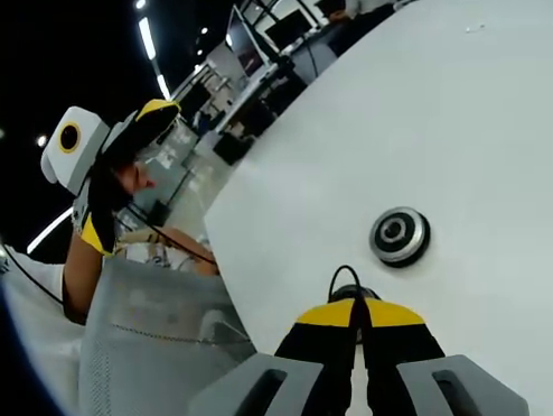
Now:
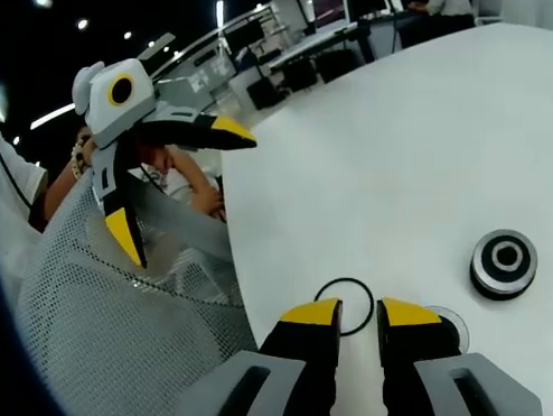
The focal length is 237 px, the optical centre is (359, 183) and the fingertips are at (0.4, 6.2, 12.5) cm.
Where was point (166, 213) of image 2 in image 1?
[177, 282]
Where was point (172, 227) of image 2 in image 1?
[185, 291]
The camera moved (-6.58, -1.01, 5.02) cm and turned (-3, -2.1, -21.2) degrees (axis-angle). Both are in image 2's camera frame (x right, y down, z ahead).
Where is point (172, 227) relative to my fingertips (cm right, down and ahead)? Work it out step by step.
Match in image 1: (185, 291)
Lens distortion: too large to triangulate
Depth by eye ~ 20.2 cm
Right of the camera ~ -21.0 cm
Down from the camera ~ 4.9 cm
Offset = (right, down, depth) - fingertips = (-21.0, 4.9, 20.2) - (0.4, 6.2, 12.5) = (-21.4, -1.3, 7.7) cm
Between the fingers? no
